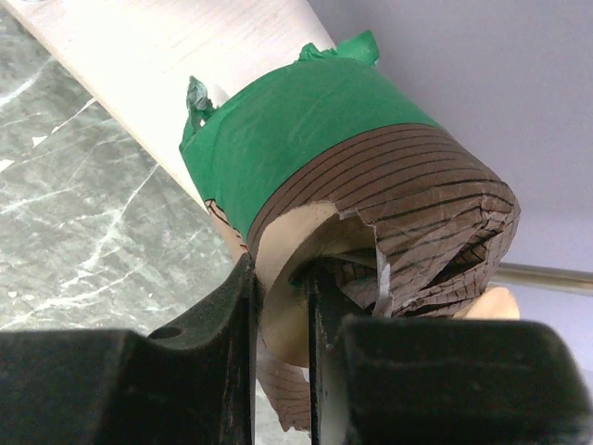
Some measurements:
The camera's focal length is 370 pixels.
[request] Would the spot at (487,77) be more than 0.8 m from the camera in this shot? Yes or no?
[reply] No.
